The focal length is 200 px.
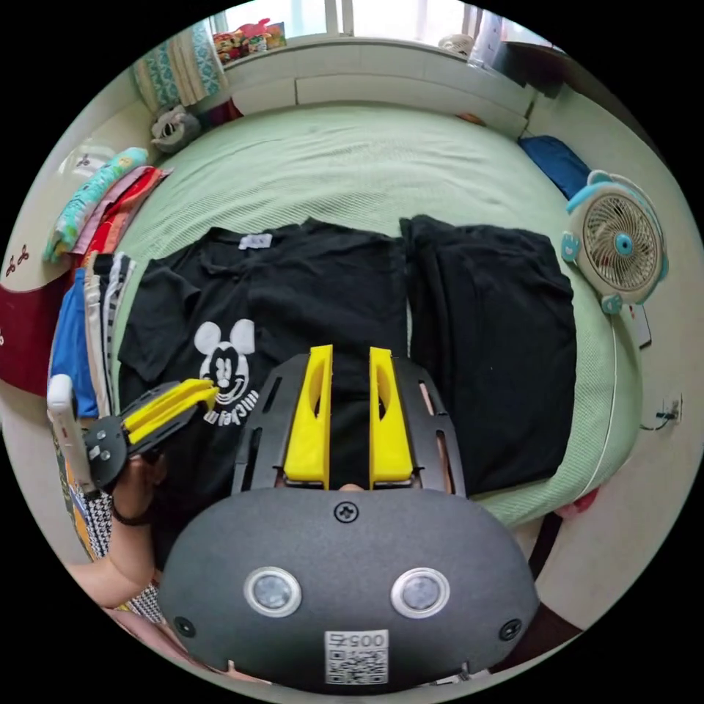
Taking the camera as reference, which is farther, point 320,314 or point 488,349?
point 320,314

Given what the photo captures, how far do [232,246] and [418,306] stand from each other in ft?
1.024

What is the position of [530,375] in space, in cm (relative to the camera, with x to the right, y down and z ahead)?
(20.3, 2.2, 18.3)

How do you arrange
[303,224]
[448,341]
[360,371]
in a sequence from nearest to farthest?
[448,341] → [360,371] → [303,224]

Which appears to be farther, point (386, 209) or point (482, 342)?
point (386, 209)

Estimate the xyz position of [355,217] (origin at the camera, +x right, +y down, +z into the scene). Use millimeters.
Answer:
(2, -227, 291)

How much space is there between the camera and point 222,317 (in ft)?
0.834

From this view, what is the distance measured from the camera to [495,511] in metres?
0.193

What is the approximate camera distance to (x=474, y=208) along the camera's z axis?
0.295m

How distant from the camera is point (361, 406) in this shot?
0.221m

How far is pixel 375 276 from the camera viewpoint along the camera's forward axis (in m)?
0.255

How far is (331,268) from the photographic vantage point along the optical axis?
260mm

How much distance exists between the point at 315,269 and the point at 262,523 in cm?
27.4

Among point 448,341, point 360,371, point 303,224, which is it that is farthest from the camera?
point 303,224

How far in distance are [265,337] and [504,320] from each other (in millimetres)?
285

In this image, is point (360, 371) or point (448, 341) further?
point (360, 371)

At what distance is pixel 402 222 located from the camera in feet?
0.881

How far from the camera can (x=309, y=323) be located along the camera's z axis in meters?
0.240

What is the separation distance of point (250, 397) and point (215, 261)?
23.6 centimetres

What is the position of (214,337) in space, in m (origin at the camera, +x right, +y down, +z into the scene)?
(-0.197, -0.026, 0.250)

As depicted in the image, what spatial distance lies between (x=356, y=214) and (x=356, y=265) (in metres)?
0.116

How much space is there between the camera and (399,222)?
0.273 meters

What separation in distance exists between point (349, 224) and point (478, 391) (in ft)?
0.968
